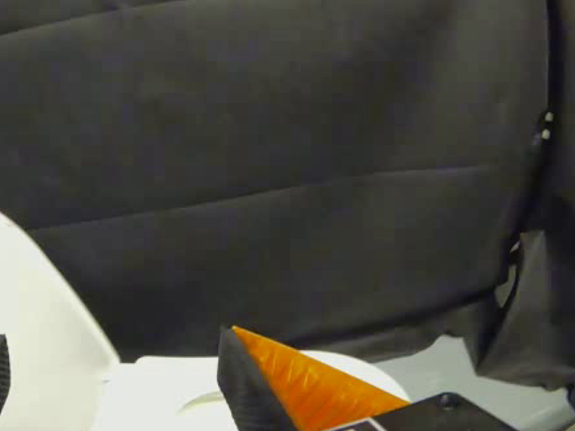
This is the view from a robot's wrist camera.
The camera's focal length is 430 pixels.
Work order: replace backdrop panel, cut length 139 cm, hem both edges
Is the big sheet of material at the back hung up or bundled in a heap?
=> It is hung up, spread out like a screen.
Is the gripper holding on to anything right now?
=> Nothing that can be seen
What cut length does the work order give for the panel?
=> 139 cm
Quick one: depth of the black cloth wall at (180,143)? I need it in mm.
=> 680
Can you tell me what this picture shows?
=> An orange and black gripper finger reaches in from the bottom over smooth white rounded surfaces, with a large black cloth filling most of the background.
